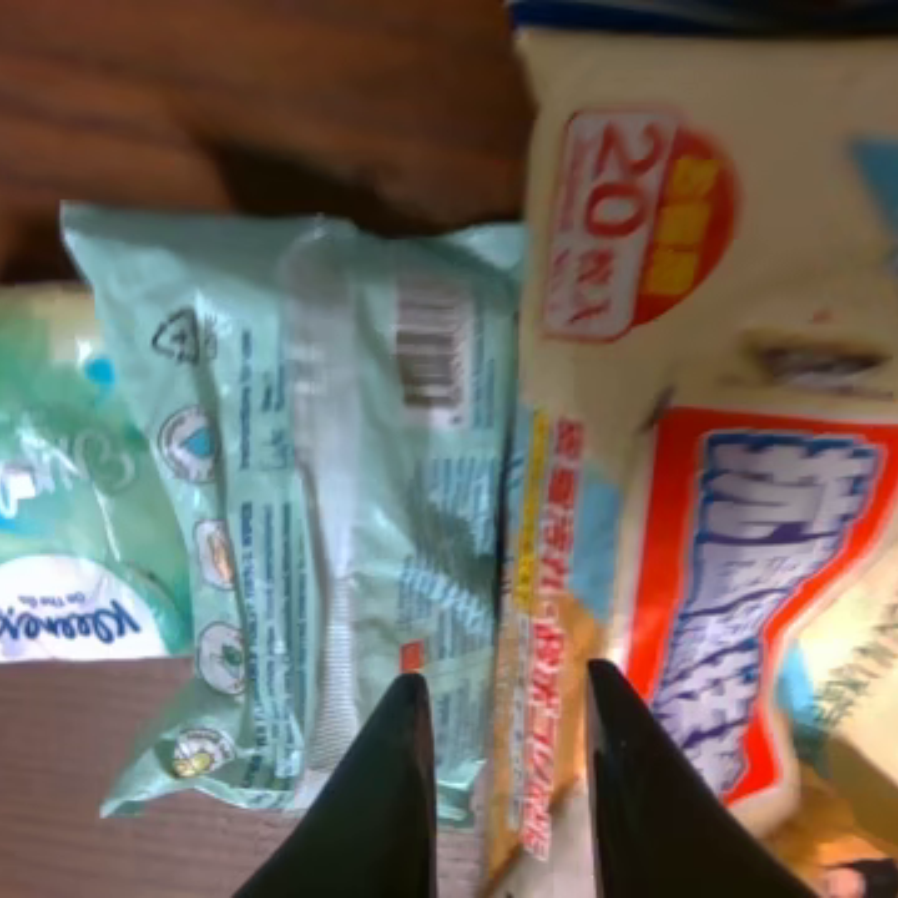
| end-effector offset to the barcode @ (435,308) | left: 1.0 centimeters, up: 3.2 centimeters, forward: 7.4 centimeters |
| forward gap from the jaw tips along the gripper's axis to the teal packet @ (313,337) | 5.7 centimeters |
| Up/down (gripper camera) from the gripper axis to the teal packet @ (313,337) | up |
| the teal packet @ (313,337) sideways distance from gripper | left: 2.9 centimeters |
